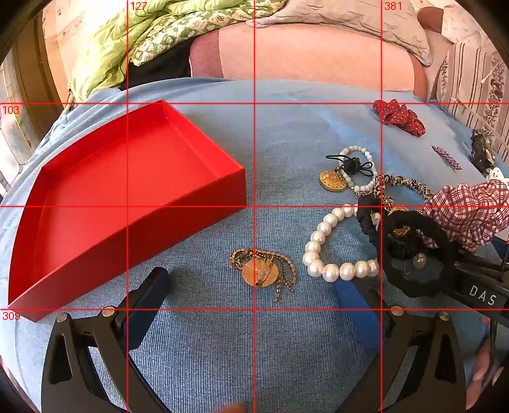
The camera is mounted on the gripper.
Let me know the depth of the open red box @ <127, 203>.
6 inches
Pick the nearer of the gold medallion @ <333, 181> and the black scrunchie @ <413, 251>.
the black scrunchie
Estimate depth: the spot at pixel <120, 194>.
6 inches
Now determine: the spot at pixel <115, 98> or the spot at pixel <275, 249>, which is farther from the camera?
the spot at pixel <115, 98>
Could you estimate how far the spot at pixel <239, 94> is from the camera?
12 inches
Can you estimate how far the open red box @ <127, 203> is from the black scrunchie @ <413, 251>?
9 inches
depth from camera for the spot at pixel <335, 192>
6 inches
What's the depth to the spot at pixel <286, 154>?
7 inches
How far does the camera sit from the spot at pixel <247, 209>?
6 inches
